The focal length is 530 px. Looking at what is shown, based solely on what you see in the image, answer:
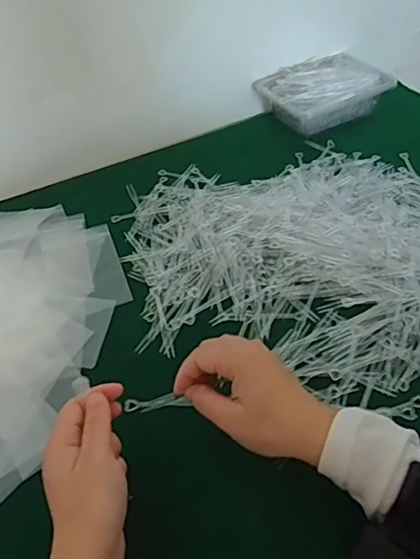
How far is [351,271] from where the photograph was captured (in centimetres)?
55.1

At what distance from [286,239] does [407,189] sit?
18.3 centimetres

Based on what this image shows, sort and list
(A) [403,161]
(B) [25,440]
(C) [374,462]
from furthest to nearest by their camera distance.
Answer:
(A) [403,161] > (B) [25,440] > (C) [374,462]

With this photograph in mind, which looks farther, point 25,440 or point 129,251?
point 129,251

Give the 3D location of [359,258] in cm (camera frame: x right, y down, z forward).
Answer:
(15.9, -2.4, 55.7)

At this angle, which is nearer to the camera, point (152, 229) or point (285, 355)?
point (285, 355)

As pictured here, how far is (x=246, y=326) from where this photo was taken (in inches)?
21.25

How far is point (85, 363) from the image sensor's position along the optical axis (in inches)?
20.66

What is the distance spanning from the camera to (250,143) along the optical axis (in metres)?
0.741

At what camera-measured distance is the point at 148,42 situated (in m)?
0.859

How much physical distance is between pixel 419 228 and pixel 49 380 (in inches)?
16.63

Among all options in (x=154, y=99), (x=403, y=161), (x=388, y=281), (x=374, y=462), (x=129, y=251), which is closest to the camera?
(x=374, y=462)

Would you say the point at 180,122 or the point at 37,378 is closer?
the point at 37,378

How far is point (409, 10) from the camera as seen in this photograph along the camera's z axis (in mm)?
1052

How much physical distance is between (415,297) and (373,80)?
0.366 metres

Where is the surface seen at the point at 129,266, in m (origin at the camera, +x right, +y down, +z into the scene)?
(-0.092, -0.017, 0.604)

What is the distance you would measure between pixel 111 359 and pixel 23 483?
4.96 inches

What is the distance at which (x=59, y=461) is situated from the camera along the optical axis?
1.284 feet

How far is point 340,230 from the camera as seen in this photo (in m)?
0.580

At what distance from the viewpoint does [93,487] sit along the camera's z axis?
0.380 metres

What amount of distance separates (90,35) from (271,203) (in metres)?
0.451

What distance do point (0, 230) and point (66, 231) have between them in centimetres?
7.8

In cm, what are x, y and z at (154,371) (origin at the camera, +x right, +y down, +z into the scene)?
(-5.2, 8.5, 51.8)
